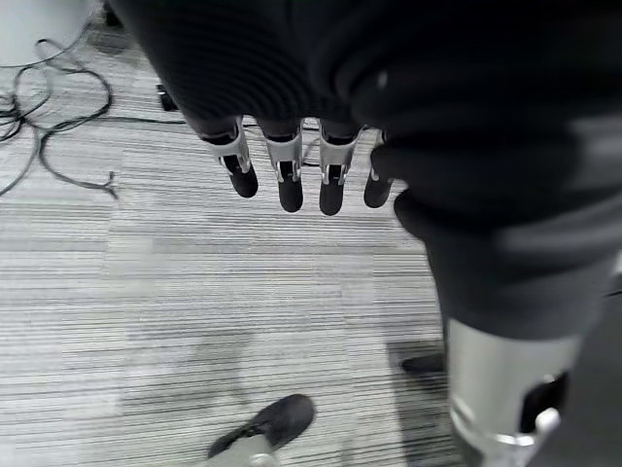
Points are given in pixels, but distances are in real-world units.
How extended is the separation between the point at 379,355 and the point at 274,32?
582mm

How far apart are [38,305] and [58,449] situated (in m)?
0.224

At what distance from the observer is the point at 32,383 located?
0.457 m

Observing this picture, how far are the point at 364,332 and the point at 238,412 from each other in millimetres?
259

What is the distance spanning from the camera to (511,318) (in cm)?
6.9

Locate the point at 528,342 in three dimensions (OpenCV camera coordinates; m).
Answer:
(0.050, 0.022, 0.073)

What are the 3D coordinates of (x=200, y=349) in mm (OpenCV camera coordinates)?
(-199, 168, 518)

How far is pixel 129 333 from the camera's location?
507 mm

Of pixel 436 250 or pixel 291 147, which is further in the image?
pixel 291 147

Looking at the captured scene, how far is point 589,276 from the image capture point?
0.199 ft

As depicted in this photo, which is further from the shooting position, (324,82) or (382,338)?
(382,338)

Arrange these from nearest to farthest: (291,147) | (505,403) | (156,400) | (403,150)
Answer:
(403,150), (505,403), (291,147), (156,400)

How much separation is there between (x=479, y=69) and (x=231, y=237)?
0.589m

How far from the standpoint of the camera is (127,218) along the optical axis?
57.4 cm

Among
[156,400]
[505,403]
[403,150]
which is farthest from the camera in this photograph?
[156,400]

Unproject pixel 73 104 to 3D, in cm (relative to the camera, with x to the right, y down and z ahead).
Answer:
(-51.2, -30.6, 63.7)

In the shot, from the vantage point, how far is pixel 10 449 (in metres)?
0.422

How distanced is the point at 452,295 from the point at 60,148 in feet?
2.559

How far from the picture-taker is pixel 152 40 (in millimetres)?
68

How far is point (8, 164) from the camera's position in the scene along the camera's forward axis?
57.0cm

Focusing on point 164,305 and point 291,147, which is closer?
point 291,147

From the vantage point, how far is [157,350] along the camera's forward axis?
19.87 inches

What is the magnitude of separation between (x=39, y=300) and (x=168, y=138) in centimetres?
37.7
